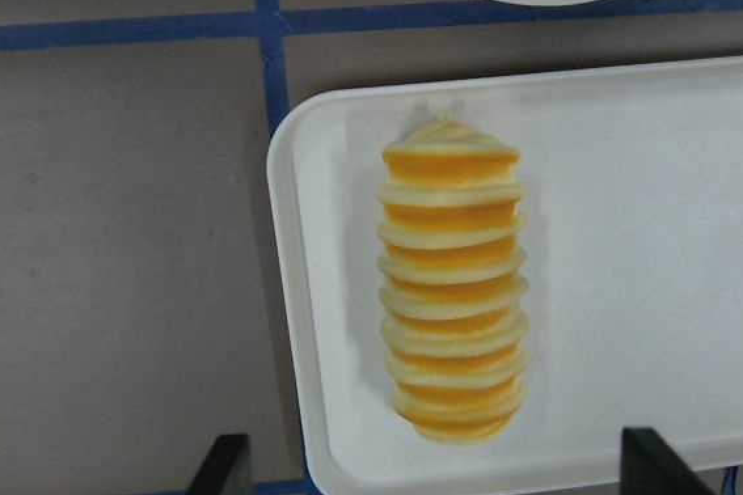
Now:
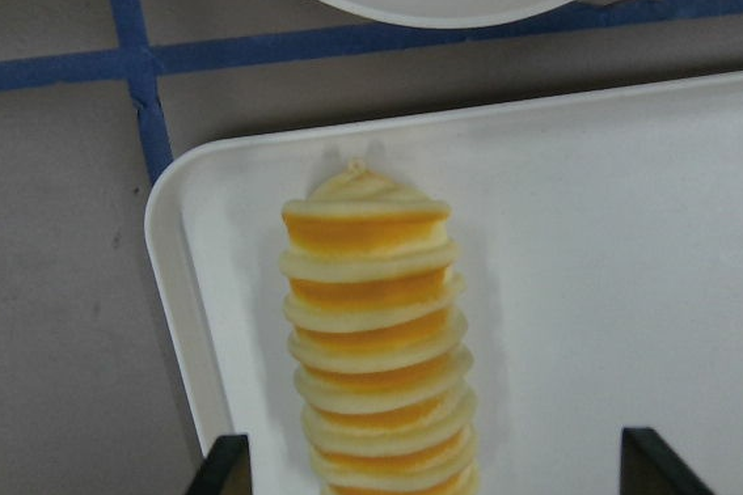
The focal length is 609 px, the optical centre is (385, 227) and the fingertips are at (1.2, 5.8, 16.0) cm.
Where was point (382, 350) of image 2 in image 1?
[464, 266]
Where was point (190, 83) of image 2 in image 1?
[311, 43]
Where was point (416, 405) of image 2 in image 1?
[486, 314]
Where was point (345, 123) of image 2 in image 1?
[437, 81]
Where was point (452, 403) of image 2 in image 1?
[513, 318]
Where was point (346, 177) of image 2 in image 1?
[436, 126]
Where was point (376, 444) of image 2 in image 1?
[451, 346]
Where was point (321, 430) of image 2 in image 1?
[402, 336]
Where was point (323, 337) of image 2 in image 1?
[414, 253]
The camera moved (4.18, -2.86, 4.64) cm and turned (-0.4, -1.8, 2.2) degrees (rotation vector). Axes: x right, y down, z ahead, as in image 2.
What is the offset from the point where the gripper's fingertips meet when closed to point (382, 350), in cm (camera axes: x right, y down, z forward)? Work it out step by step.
Match in image 1: (464, 266)
Lens distortion: small
Without the rotation = (464, 266) rotated by (0.4, 1.8, -2.2) degrees = (485, 258)
Disparity in x = 485 − 382 = 103 px
Pixels from centre = 485 − 385 = 100 px
Depth = (focal length × move right − pixels from centre × move ahead) ÷ disparity = (609 × 4.18 − 100 × 4.64) ÷ 103 = (2545.62 − 464) ÷ 103 = 2081.62 ÷ 103 = 20.2 cm
Right of the camera = (x − centre x) × depth ÷ focal length = (382 − 385) × 20.2 ÷ 609 = -0.1 cm
Down from the camera = (y − centre y) × depth ÷ focal length = (350 − 227) × 20.2 ÷ 609 = 4.1 cm
From the fingertips = (right, down, depth) − fingertips = (-0.1, 4.1, 20.2) − (1.2, 5.8, 16.0) = (-1.3, -1.7, 4.2) cm
Between the fingers? no
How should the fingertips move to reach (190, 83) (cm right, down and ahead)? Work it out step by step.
Match in image 1: (311, 43)
Lens distortion: small
Without the rotation = (311, 43) rotated by (0.4, 1.8, -2.2) degrees = (323, 42)
Disparity in x = 323 − 190 = 133 px
Pixels from centre = 323 − 385 = -62 px
Depth = (focal length × move right − pixels from centre × move ahead) ÷ disparity = (609 × 4.18 − (-62) × 4.64) ÷ 133 = (2545.62 − (-287.68)) ÷ 133 = 2833.3 ÷ 133 = 21.3 cm
Right of the camera = (x − centre x) × depth ÷ focal length = (190 − 385) × 21.3 ÷ 609 = -6.8 cm
Down from the camera = (y − centre y) × depth ÷ focal length = (83 − 227) × 21.3 ÷ 609 = -5.0 cm
From the fingertips = (right, down, depth) − fingertips = (-6.8, -5.0, 21.3) − (1.2, 5.8, 16.0) = (-8.0, -10.8, 5.3) cm
Between the fingers? no
